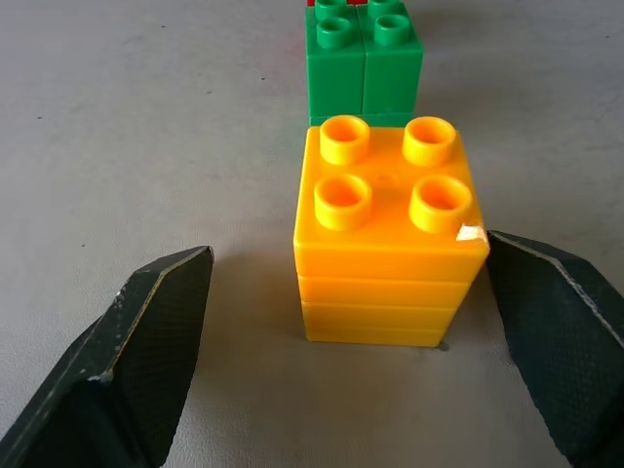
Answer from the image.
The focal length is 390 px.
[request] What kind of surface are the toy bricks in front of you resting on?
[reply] A plain grey surface
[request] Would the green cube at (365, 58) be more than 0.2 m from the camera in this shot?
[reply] No.
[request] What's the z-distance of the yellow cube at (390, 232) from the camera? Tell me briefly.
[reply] Roughly 0.067 m from the viewpoint.
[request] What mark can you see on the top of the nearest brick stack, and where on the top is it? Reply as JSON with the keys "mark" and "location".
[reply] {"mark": "small whitish patch", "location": "near right corner"}
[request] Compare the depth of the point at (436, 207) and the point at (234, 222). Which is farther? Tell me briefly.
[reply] The point at (234, 222) is the farther one.
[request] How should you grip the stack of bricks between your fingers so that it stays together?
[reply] Close your fingers evenly on its opposite sides with gentle pressure and keep it level as you lift, so the layers don't come apart.
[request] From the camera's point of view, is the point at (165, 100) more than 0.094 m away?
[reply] Yes.
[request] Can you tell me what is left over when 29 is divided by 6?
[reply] A remainder of 5
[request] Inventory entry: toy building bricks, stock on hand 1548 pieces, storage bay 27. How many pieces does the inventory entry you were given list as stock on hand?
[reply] The entry lists 1548 pieces on hand.
